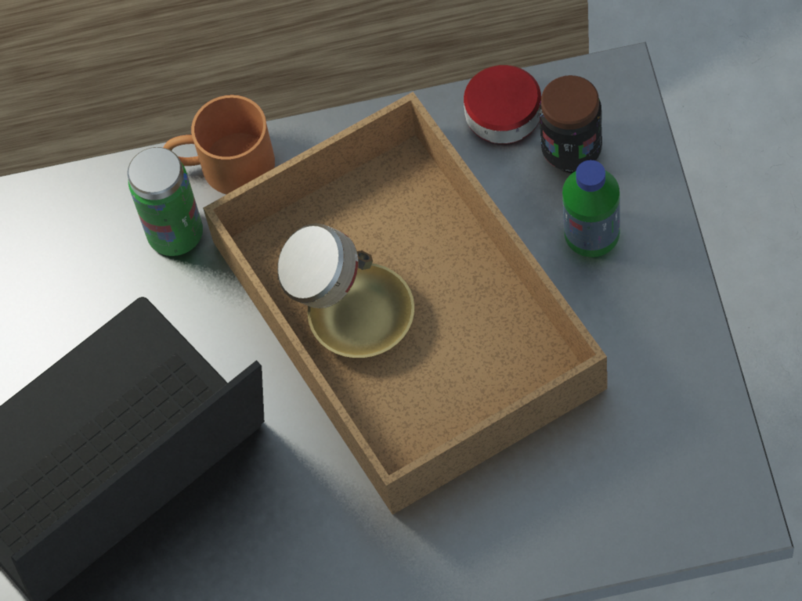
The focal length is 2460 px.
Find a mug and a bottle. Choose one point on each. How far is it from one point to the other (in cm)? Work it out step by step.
Mug: at (229, 142), depth ≈ 271.5 cm
Bottle: at (591, 210), depth ≈ 253.5 cm
Difference in the image plane ≈ 39.5 cm
Depth difference = 271.5 − 253.5 = 18.0 cm
Distance = √(difference in the image plane² + depth difference²) = √(39.5² + 18.0²) = 43.4 cm
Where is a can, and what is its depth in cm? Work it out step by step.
Location: (502, 104)
Edge pixels: (502, 65), (502, 143)
Span in pixels = 143 − 65 = 78 px
Physical span ≈ 8.8 cm
Distance from the camera = focal length × physical span / span in pixels = 2460 × 8.8 / 78 = 277.5 cm
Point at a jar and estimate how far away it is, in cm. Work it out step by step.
Location: (164, 201)
Edge pixels: (137, 210), (192, 192)
Span in pixels = √((192 − 137)² + (210 − 192)²) = 58 px
Physical span ≈ 6.1 cm
Distance from the camera = focal length × physical span / span in pixels = 2460 × 6.1 / 58 = 258.7 cm
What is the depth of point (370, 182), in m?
2.678
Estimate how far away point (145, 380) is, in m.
2.576
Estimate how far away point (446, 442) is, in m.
2.447
